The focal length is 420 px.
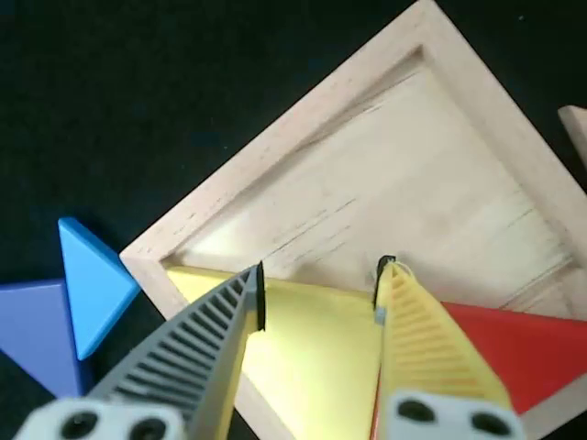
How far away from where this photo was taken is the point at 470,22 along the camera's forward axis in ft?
0.398

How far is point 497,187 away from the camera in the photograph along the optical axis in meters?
0.123

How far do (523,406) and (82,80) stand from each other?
174mm

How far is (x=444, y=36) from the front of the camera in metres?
0.117

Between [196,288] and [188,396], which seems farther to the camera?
[196,288]

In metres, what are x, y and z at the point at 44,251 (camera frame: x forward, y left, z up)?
(0.145, 0.083, -0.013)

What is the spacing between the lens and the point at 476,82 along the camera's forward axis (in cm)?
11.8

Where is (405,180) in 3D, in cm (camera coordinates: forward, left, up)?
(12.6, -3.7, 1.0)

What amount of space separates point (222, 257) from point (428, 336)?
66 mm

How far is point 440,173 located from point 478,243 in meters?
0.024

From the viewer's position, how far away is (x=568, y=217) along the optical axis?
4.70 inches

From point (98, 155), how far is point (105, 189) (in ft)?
0.037

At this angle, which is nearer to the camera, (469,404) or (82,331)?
(469,404)

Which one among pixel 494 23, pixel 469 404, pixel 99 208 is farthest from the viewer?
pixel 99 208

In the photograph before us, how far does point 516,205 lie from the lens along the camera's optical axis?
4.84 inches

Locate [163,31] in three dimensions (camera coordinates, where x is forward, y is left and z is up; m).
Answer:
(0.132, 0.038, 0.058)

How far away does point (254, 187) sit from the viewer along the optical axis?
13.1 cm

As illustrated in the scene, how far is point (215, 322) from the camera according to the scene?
0.104 m

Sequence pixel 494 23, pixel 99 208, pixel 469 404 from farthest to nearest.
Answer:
pixel 99 208, pixel 494 23, pixel 469 404

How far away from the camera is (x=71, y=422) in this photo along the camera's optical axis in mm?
70

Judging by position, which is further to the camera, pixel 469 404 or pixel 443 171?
pixel 443 171

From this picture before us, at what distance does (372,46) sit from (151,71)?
0.227 ft

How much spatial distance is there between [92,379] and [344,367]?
88 mm
